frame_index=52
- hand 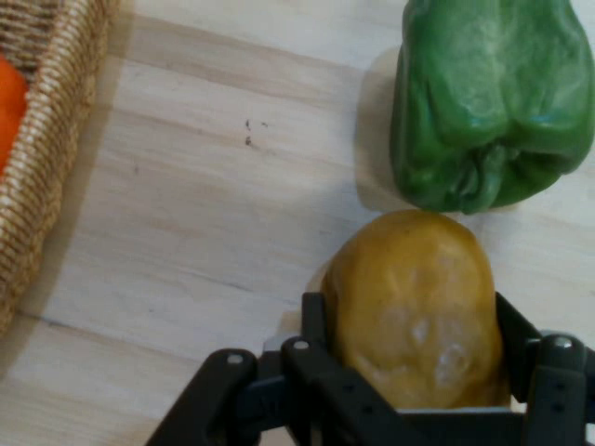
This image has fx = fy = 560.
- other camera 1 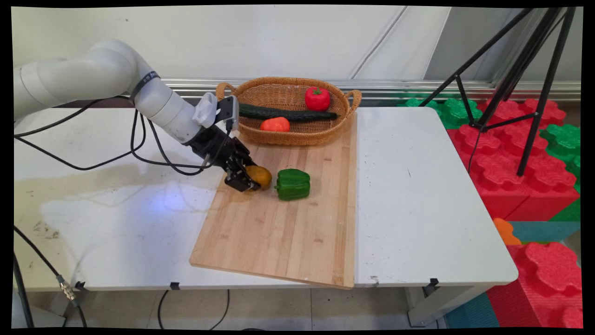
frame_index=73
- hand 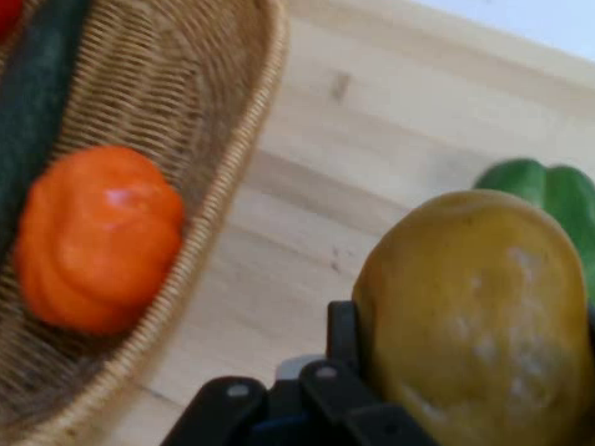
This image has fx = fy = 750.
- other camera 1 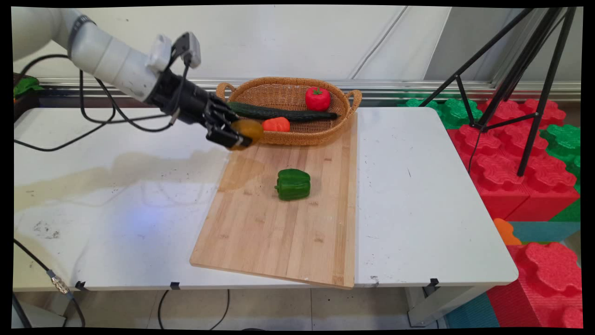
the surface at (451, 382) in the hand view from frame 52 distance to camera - 14.6 cm
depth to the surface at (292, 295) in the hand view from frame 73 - 37.9 cm
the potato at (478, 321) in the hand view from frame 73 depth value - 14.9 cm
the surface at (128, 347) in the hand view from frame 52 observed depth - 21.8 cm
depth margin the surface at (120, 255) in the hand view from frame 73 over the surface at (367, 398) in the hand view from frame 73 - 18.7 cm
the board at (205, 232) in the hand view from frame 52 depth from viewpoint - 23.2 cm
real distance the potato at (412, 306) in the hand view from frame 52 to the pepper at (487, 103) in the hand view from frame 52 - 7.4 cm
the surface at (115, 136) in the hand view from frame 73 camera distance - 41.0 cm
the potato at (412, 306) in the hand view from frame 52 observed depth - 15.6 cm
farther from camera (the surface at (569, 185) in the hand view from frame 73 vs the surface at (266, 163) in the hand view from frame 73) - the surface at (266, 163) in the hand view from frame 73
